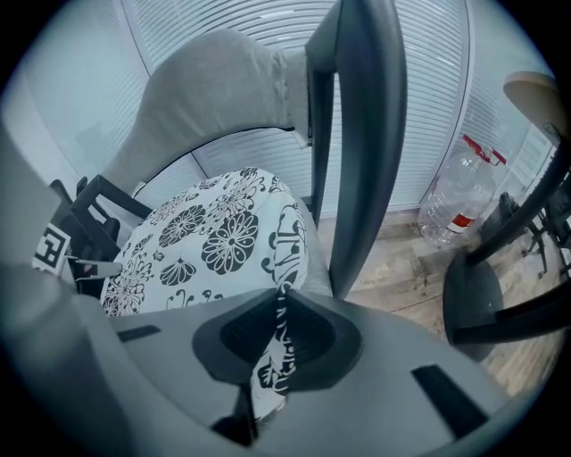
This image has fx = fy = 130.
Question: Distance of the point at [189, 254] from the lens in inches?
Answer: 5.8

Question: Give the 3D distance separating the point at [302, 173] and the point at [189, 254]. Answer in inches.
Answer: 17.6

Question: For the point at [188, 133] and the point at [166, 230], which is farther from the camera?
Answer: point at [188, 133]

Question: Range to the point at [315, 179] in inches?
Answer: 7.7

